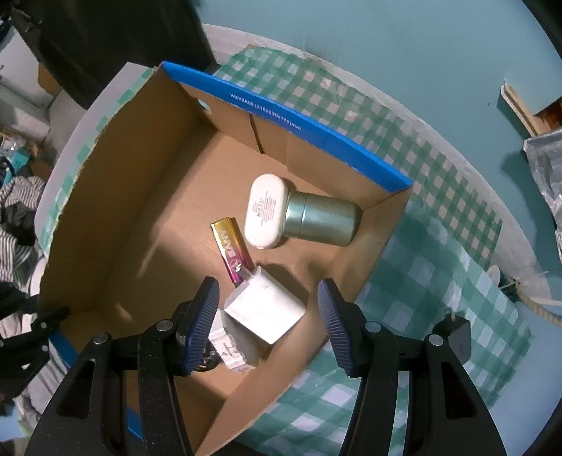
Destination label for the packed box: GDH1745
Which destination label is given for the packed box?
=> The packed box's destination label is GDH1745.
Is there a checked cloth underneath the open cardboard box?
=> Yes, there is
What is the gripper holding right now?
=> Nothing, it looks empty
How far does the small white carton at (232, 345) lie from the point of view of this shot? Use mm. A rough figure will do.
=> 169
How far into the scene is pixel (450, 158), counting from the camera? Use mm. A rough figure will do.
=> 537
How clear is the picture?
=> The picture is fairly sharp and evenly lit.
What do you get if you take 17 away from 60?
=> 43
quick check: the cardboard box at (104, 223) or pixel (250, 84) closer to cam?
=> cardboard box at (104, 223)
